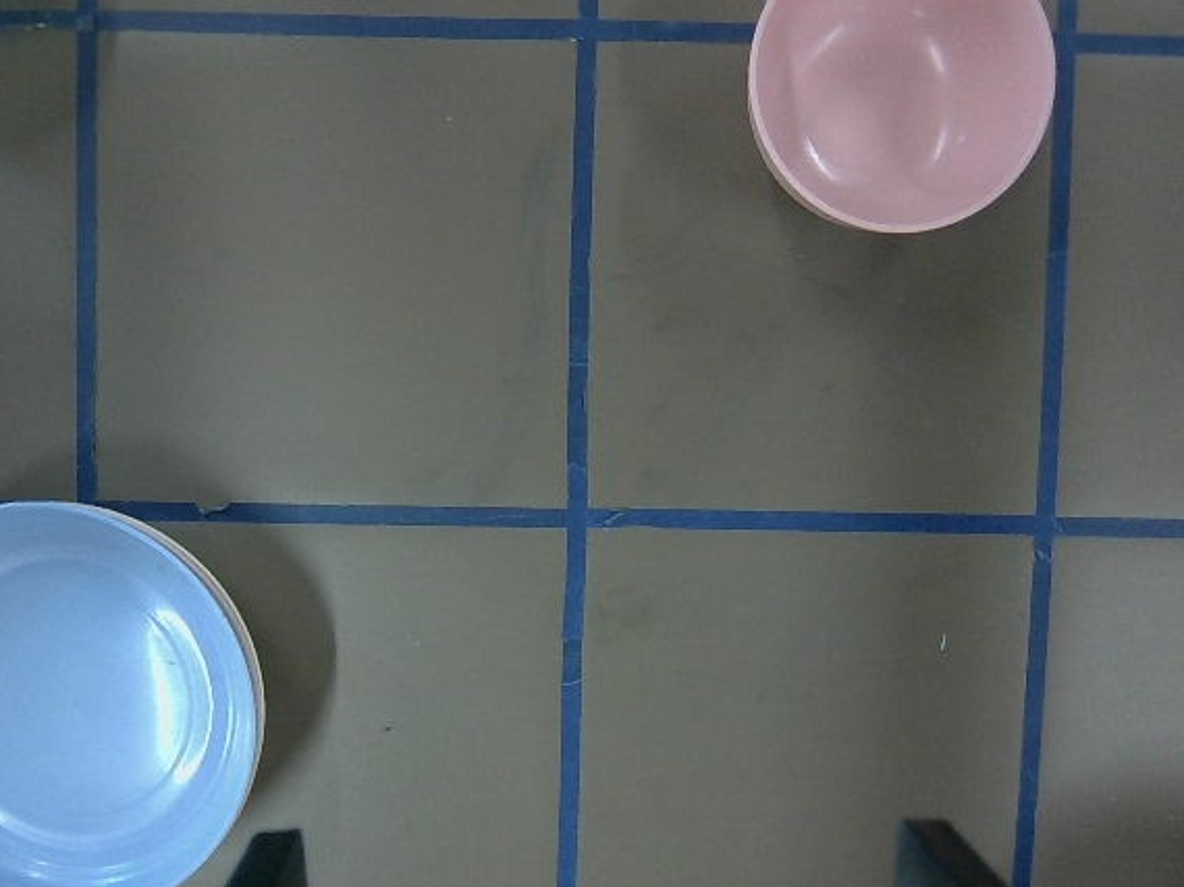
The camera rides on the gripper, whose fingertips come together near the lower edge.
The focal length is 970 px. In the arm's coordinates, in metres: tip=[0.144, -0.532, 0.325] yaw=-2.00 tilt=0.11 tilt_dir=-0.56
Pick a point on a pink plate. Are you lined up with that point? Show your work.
Pink plate: pixel (900, 113)
Spot straight below the gripper: (541, 611)
Error right in the picture ≈ 0.180 m
Error up in the picture ≈ 0.239 m
Picture right, in the arm's axes = (cos(yaw), sin(yaw)) = (cos(-2.00), sin(-2.00)) = (-0.416, -0.909)
Picture up, in the arm's axes = (-sin(yaw), cos(yaw)) = (0.909, -0.416)
Move = error right · picture right + error up · picture up = 0.180 · (-0.416, -0.909) + 0.239 · (0.909, -0.416) = (0.142, -0.263) m
New position = tip + move = (0.144, -0.532) + (0.142, -0.263) = (0.286, -0.795) m
Distance to move = √(0.142² + (-0.263)²) = 0.299 m
Lined up (within 0.02 m)? 0.299 ≥ 0.02, so no
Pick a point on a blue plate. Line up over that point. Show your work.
Blue plate: pixel (59, 680)
Spot straight below the gripper: (541, 611)
Error right in the picture ≈ -0.244 m
Error up in the picture ≈ -0.028 m
Picture right, in the arm's axes = (cos(yaw), sin(yaw)) = (cos(-2.00), sin(-2.00)) = (-0.416, -0.909)
Picture up, in the arm's axes = (-sin(yaw), cos(yaw)) = (0.909, -0.416)
Move = error right · picture right + error up · picture up = -0.244 · (-0.416, -0.909) + (-0.028) · (0.909, -0.416) = (0.076, 0.233) m
New position = tip + move = (0.144, -0.532) + (0.076, 0.233) = (0.220, -0.299) m
Distance to move = √(0.076² + 0.233²) = 0.245 m
Already lined up (within 0.02 m)? 0.245 ≥ 0.02, so no
